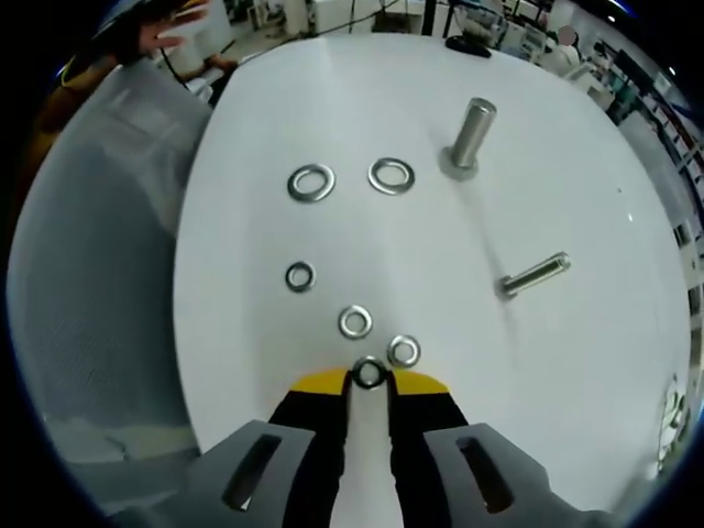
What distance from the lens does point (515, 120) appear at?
20.0 centimetres

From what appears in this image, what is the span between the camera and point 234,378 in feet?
0.40

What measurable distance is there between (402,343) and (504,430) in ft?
0.33

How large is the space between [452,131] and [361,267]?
0.536 feet

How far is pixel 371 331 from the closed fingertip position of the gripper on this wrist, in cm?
2.6

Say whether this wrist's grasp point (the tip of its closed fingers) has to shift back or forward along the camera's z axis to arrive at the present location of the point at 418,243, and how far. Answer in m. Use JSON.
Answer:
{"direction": "forward", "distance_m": 0.021}

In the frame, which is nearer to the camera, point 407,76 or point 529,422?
point 529,422

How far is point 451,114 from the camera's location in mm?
194

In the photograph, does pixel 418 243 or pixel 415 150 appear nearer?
pixel 418 243

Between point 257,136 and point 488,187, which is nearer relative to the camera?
point 488,187

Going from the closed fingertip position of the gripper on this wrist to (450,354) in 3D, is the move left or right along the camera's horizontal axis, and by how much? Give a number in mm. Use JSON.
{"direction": "right", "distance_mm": 49}

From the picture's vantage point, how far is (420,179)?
0.535 ft

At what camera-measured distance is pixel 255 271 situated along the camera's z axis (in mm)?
142

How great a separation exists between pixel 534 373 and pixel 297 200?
210mm

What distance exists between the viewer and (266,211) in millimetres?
156

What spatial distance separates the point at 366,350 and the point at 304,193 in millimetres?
115

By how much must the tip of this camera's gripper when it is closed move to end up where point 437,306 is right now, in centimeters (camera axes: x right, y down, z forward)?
(4.2, -3.9, 0.9)

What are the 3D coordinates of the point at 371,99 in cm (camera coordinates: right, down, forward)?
(1.2, -17.9, 20.0)

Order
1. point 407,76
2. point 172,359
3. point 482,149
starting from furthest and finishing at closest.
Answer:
1. point 407,76
2. point 482,149
3. point 172,359

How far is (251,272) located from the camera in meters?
0.14

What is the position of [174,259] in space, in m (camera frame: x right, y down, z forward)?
(-0.161, -0.008, 0.155)

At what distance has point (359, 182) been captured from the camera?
0.16 metres

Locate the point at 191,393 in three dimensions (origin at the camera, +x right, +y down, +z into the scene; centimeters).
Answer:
(-11.9, 8.8, 11.5)

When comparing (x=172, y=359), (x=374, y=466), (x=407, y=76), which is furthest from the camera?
(x=407, y=76)

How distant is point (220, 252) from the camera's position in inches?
5.79

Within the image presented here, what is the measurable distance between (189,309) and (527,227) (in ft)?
0.87

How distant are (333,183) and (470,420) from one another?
187 mm
